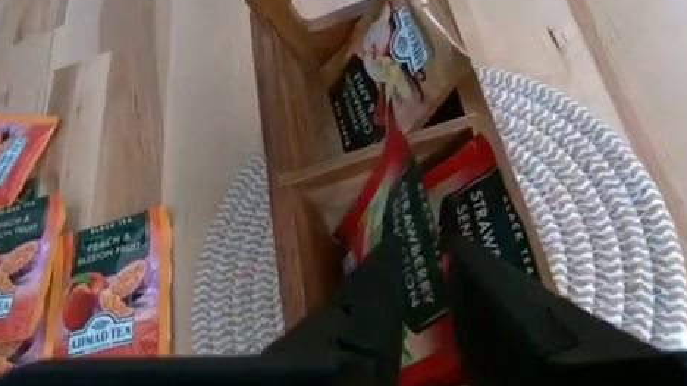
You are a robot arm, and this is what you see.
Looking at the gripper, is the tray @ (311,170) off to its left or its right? left
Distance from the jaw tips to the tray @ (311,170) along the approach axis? approximately 0.057 m
